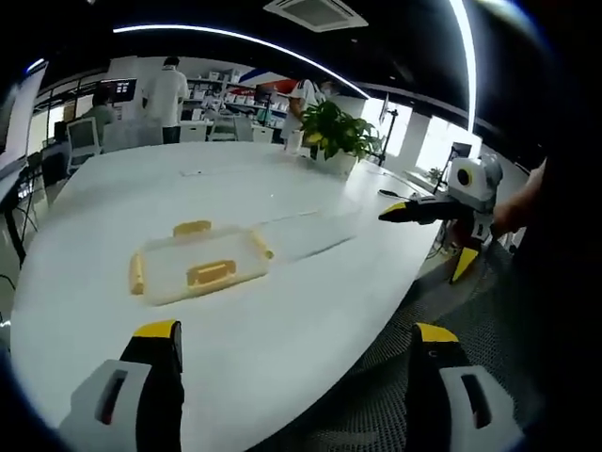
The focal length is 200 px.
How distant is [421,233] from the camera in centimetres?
55.4

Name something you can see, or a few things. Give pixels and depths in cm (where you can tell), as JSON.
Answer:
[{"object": "clear plastic food container", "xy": [198, 266]}, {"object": "white table", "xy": [282, 311], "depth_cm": 21.9}, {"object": "potted green plant", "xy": [337, 141], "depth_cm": 76.8}]

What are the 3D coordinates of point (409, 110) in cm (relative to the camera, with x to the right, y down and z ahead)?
(322.8, -353.5, 427.2)

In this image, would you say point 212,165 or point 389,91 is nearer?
point 212,165

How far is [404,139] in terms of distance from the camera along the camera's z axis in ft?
15.213

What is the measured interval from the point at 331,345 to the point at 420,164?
18.974 feet

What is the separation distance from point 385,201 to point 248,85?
5.661m

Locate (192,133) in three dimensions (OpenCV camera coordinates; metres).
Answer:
(-1.598, -1.516, 2.443)

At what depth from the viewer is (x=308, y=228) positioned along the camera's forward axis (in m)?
0.394

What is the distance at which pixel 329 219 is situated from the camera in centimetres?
45.0

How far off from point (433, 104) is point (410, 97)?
0.708 metres

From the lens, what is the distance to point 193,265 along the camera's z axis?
238mm

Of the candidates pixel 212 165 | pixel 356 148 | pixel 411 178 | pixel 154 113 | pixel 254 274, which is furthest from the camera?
pixel 411 178

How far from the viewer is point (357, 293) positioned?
0.271m

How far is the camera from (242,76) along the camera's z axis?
13.717 ft

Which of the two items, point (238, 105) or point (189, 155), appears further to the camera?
point (238, 105)

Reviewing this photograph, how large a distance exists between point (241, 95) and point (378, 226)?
5.633 meters

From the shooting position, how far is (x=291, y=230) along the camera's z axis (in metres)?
0.374
